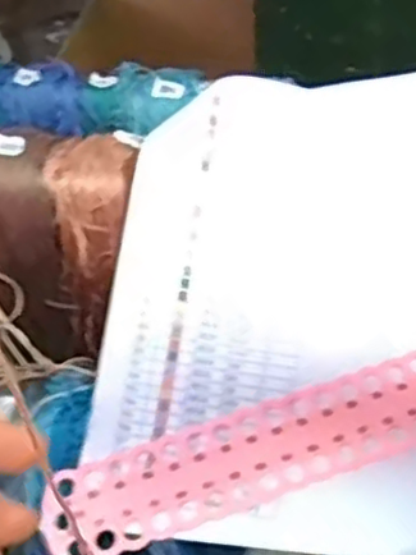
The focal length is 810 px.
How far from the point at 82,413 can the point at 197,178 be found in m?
0.164

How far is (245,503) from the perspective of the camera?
18.09 inches

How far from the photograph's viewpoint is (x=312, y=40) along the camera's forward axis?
4.222ft

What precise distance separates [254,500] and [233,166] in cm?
20.9

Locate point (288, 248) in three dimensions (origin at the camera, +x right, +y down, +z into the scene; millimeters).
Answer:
(52, -19, 523)

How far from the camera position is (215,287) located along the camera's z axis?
513mm

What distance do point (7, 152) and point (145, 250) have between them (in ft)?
0.502

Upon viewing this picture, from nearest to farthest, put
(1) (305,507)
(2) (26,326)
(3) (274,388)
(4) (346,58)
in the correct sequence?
(1) (305,507) → (3) (274,388) → (2) (26,326) → (4) (346,58)

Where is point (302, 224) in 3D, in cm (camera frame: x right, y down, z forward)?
(6.2, -3.5, 52.7)

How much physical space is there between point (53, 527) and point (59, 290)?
0.222m

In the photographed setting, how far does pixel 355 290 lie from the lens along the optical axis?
20.48 inches

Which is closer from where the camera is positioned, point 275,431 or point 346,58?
point 275,431

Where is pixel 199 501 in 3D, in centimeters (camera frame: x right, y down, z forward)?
(-0.5, 12.6, 46.1)

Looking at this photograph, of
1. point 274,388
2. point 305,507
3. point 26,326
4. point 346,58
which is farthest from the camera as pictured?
point 346,58

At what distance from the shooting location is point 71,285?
0.637 m

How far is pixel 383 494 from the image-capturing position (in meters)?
0.448

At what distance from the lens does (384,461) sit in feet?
1.508

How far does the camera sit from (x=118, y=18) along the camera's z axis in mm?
1914

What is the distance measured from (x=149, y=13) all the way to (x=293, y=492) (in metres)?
1.641

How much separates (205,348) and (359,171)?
0.155m

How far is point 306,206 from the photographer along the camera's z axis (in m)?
0.529

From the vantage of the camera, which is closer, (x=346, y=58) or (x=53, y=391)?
(x=53, y=391)

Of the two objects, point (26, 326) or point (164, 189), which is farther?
point (26, 326)
